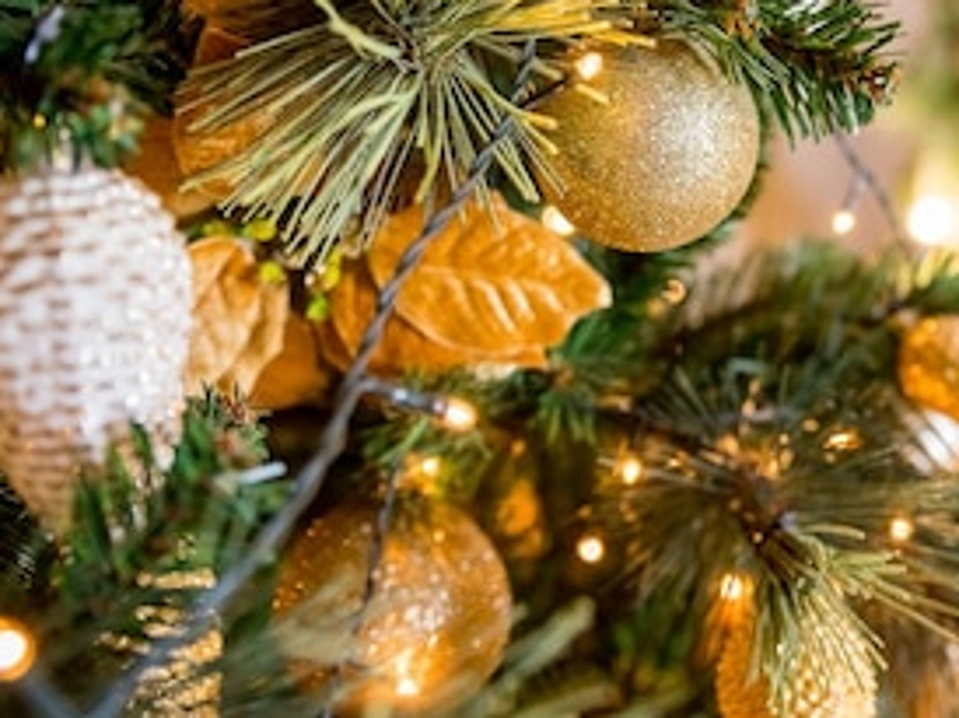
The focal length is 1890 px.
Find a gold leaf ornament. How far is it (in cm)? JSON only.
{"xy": [463, 292], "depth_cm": 66.6}
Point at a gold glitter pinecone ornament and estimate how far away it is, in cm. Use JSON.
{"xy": [68, 323], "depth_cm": 49.7}
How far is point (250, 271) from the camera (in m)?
0.64
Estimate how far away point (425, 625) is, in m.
0.68
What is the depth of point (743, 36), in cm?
64.6
